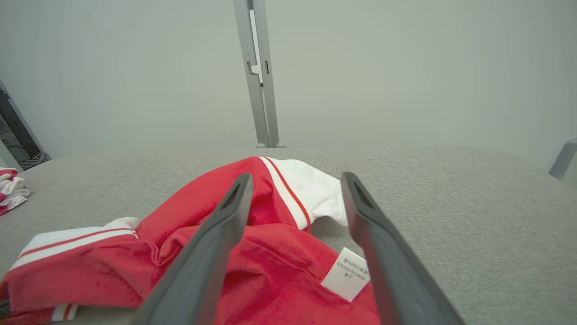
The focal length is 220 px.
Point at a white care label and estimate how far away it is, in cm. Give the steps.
Position in the image: (345, 281)
Edges: (332, 265), (364, 285)
Apparent size = sqrt((364 - 332)^2 + (285 - 265)^2) = 38 px
Actual size: about 2.7 cm
Distance from the camera = focal length * actual size / apparent size = 220 * 2.7 / 38 = 15.6 cm
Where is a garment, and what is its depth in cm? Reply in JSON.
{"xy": [93, 265], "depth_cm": 16.6}
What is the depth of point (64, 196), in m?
0.346
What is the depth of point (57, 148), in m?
0.925
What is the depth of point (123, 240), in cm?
17.3
